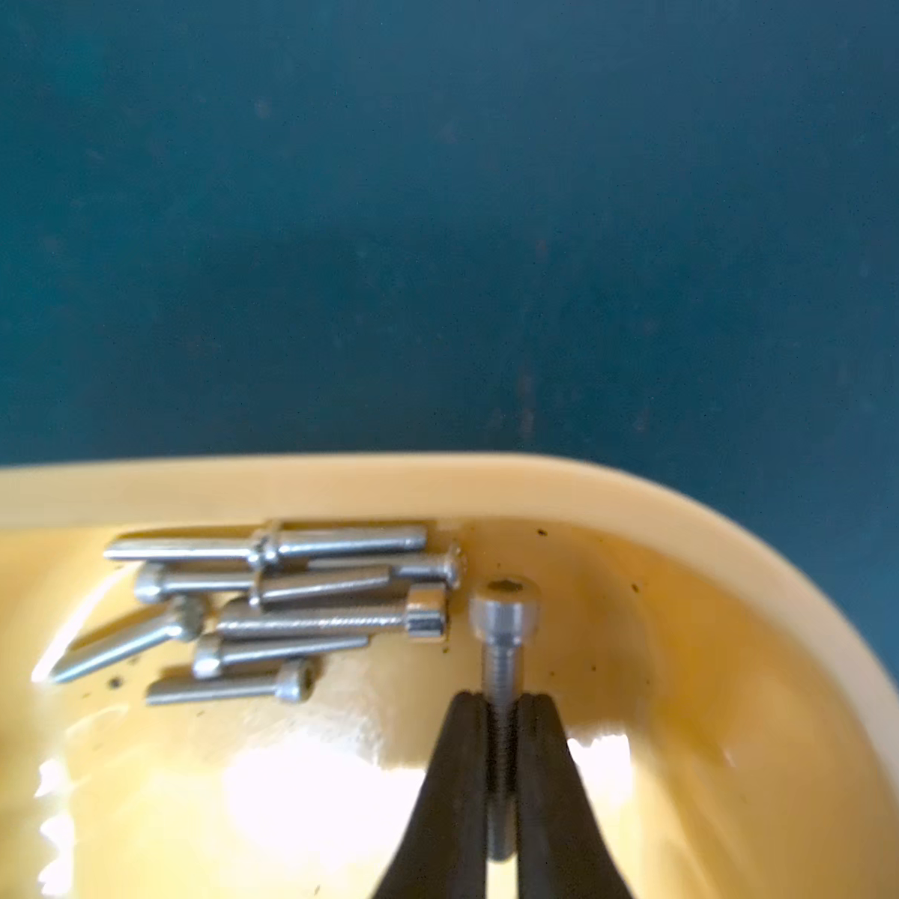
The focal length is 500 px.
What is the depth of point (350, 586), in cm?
11.1
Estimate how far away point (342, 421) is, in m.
0.118
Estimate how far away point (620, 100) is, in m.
0.120
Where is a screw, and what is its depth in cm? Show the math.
Position in the image: (178, 622)
Endpoints: (55, 682), (205, 608)
Size in pixels = sqrt((205 - 55)**2 + (682 - 608)**2) = 167 px
True size ~ 3.8 cm
Depth = focal length * true size / size in pixels = 500 * 3.8 / 167 = 11.4 cm
